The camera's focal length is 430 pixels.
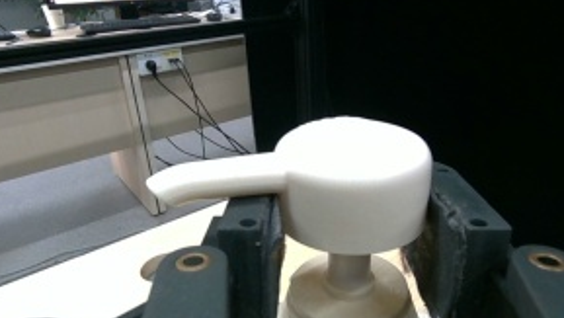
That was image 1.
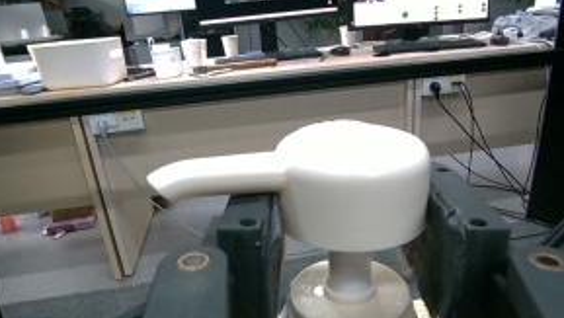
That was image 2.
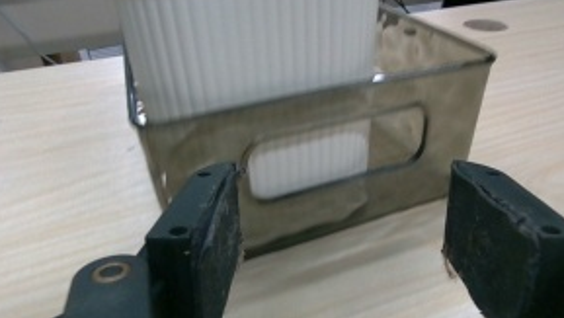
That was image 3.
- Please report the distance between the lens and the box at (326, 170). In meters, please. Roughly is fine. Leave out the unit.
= 0.2
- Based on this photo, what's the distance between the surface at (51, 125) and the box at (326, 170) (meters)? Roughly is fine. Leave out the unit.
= 0.2
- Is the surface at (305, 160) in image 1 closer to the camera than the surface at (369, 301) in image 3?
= Yes
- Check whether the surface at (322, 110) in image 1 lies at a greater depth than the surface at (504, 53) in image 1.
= Yes
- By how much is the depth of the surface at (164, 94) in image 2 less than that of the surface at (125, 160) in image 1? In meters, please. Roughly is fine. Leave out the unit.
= 0.9
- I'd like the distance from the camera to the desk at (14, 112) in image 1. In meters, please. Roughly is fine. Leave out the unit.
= 1.4
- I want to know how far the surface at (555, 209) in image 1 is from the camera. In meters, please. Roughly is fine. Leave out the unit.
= 1.0
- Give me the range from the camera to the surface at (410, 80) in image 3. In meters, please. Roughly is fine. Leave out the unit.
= 0.2
